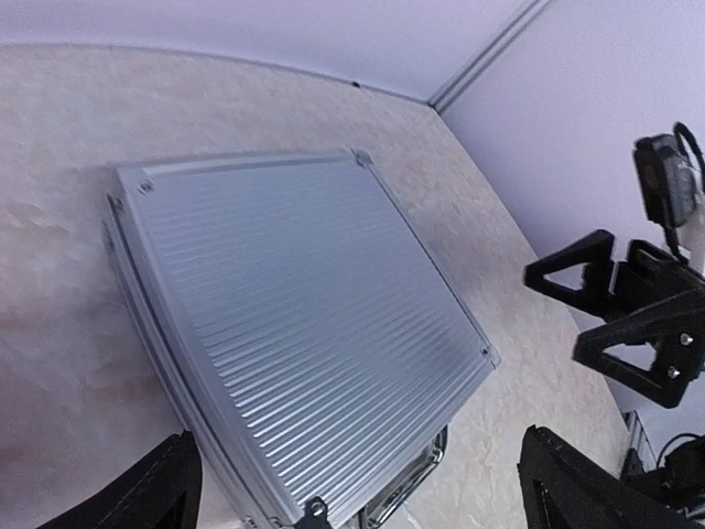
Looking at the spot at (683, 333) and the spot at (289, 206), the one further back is the spot at (289, 206).
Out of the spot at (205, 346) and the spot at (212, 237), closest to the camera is the spot at (205, 346).
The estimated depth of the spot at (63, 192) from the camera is 20.6 centimetres.
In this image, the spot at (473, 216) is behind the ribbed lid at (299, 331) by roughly 34.2 centimetres.
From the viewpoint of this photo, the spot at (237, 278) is 18.4 centimetres away.
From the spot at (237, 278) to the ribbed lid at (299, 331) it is 4.0 centimetres.
